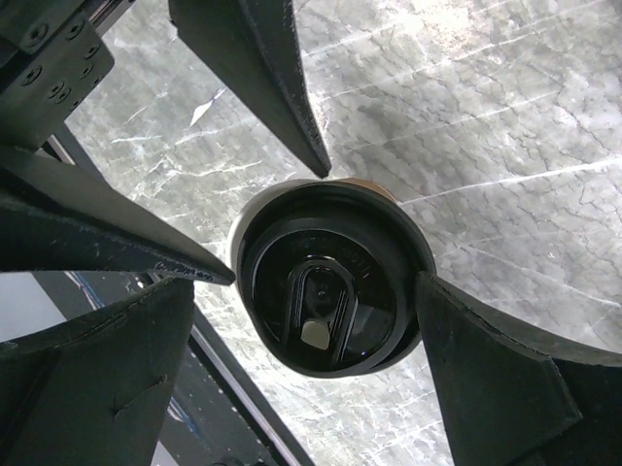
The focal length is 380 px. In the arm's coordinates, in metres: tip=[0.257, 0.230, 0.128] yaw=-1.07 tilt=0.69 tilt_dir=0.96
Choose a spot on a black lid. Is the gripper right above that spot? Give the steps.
Black lid: at (331, 257)
Going straight down, the gripper lands at: (309, 273)
Gap right in the image ≈ 0.008 m
Gap up in the image ≈ 0.007 m
Image right, in the arm's axes = (cos(yaw), sin(yaw)) = (cos(-1.07), sin(-1.07)) = (0.480, -0.877)
Image up, in the arm's axes = (-sin(yaw), cos(yaw)) = (0.877, 0.480)
Move = gap right × image right + gap up × image up = 0.008 × (0.480, -0.877) + 0.007 × (0.877, 0.480) = (0.010, -0.004) m
Target = tip + move = (0.257, 0.230) + (0.010, -0.004) = (0.267, 0.226) m
Distance to move = √(0.010² + (-0.004)²) = 0.011 m
Lined up (within 0.02 m)? 0.011 < 0.02, so yes
